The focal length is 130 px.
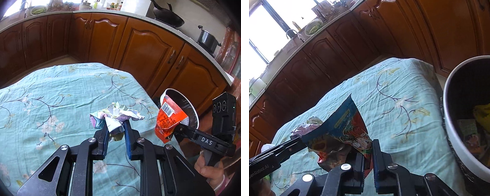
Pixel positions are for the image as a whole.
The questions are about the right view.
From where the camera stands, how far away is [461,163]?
99mm

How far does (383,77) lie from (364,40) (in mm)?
1255

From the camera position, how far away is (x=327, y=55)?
1321 mm

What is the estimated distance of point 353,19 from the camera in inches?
48.39

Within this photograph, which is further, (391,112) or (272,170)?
(391,112)

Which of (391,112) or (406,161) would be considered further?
(391,112)

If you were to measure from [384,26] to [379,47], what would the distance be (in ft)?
1.56

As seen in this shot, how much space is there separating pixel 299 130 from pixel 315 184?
0.365 ft

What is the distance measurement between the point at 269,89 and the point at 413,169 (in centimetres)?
167.2

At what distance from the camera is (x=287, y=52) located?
1.51 metres

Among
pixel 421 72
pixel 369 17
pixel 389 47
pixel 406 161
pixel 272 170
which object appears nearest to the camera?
pixel 272 170

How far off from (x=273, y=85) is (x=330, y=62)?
2.556 feet

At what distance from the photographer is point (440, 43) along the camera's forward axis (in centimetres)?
56.1

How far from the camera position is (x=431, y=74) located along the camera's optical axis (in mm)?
299

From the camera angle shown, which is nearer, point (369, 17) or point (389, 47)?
point (369, 17)

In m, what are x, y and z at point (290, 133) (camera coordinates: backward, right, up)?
(-0.433, -0.334, -0.140)

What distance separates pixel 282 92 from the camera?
1.27m

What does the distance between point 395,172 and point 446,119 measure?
95mm

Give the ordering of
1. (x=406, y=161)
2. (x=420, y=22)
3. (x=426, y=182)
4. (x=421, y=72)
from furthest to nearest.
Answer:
1. (x=420, y=22)
2. (x=421, y=72)
3. (x=406, y=161)
4. (x=426, y=182)

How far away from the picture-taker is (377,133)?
8.05 inches

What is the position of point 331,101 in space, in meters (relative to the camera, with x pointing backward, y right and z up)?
(-0.390, -0.123, -0.011)

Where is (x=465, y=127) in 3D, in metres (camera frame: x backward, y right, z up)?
(-0.179, 0.181, -0.050)

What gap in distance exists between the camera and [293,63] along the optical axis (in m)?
1.20
